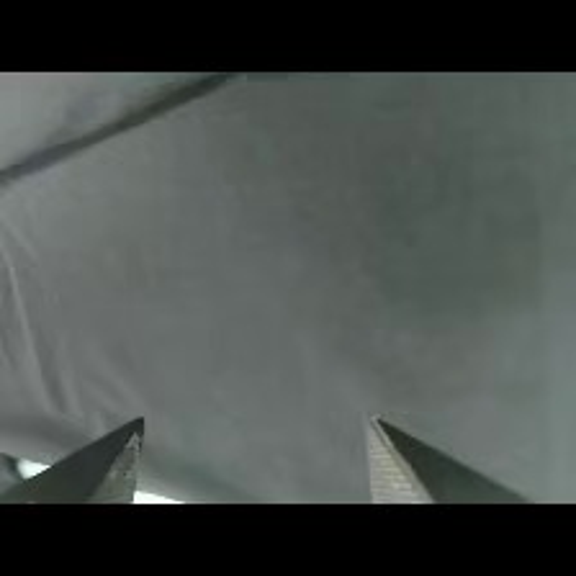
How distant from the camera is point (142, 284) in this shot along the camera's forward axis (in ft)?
1.008

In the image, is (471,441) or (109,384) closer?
(471,441)

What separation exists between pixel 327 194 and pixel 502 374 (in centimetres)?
9.0

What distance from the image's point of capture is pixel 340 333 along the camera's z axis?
0.237m

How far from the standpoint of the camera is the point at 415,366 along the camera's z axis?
220 millimetres

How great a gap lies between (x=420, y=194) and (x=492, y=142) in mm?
28

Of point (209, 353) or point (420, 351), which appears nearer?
point (420, 351)

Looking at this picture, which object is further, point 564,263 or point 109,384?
point 109,384

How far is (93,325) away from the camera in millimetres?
345

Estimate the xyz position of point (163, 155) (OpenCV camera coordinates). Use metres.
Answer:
(-0.040, -0.076, 0.273)

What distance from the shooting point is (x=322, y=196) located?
227 mm

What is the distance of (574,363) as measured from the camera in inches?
7.30

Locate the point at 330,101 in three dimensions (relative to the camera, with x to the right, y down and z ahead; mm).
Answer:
(29, -79, 213)

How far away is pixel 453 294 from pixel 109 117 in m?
0.186

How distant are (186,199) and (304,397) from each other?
10.5cm

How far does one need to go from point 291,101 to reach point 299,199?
0.120 ft

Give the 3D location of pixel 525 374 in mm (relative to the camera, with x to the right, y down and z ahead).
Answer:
(91, 18, 195)

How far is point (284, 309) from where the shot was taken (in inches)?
9.96

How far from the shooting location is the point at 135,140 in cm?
28.2

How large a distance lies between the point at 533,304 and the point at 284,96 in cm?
11.7

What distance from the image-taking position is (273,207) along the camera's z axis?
0.796ft
